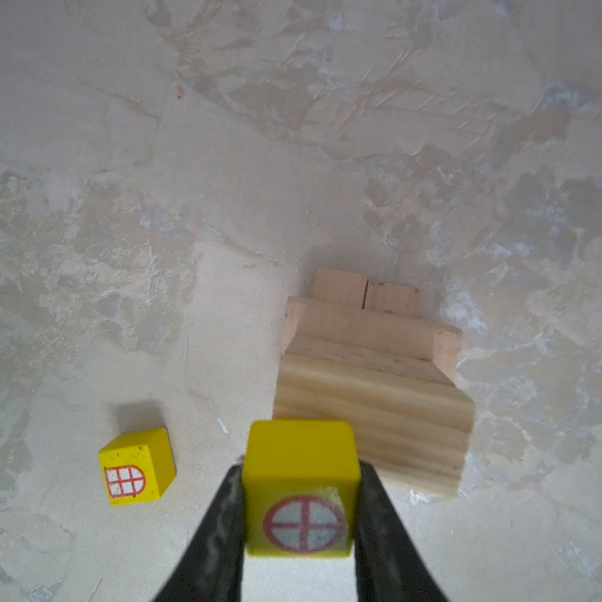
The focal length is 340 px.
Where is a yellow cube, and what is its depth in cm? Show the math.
Location: (302, 473)
Opposite edges: (244, 487), (358, 489)
Apparent span = sqrt((358 - 244)^2 + (489 - 487)^2) = 114 px
Real span: about 2.8 cm
Distance = focal length * real span / apparent span = 340 * 2.8 / 114 = 8.4 cm
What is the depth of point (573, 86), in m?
0.157
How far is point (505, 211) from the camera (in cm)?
16.4
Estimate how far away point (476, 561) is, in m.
0.178
